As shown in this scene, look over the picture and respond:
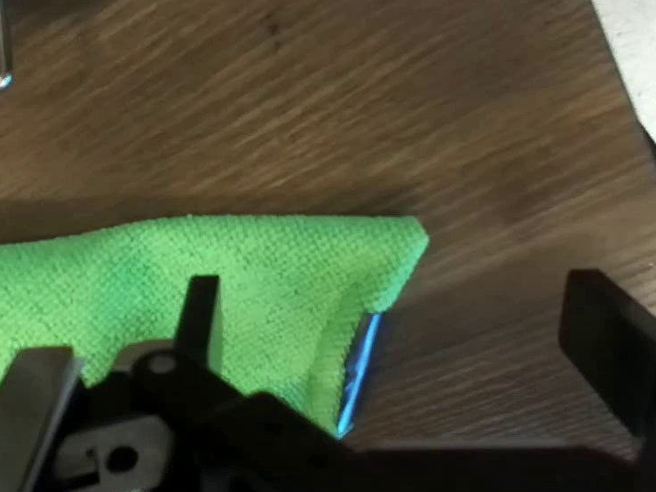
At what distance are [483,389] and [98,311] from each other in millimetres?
120

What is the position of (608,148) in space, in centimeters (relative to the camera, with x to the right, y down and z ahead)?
(7.2, -2.5, 17.2)

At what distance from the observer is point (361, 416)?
216 millimetres

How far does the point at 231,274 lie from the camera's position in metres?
0.184

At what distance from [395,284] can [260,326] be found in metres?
0.043

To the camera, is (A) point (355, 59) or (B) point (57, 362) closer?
(B) point (57, 362)

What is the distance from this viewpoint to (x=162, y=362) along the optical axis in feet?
0.370

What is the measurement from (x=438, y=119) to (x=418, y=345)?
0.071 meters

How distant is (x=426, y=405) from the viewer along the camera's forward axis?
0.213 metres

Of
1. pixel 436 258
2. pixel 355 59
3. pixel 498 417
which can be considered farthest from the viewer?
pixel 498 417

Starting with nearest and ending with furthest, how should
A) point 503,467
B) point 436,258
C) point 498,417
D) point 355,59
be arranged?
point 503,467, point 355,59, point 436,258, point 498,417

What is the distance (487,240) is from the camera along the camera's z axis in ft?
0.607

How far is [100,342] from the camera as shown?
186 millimetres

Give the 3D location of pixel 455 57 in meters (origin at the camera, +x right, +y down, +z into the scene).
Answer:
(0.032, -0.047, 0.163)

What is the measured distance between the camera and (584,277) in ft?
0.520

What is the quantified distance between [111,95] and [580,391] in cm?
16.4

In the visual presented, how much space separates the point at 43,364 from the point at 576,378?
0.516ft

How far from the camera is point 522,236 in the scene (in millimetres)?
184

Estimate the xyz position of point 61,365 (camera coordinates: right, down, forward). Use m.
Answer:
(-0.045, 0.020, 0.109)

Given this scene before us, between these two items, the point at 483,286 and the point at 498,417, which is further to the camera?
the point at 498,417

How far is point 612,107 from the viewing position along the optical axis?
0.548 feet

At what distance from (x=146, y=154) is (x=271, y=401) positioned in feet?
0.341

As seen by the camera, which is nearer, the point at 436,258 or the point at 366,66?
the point at 366,66
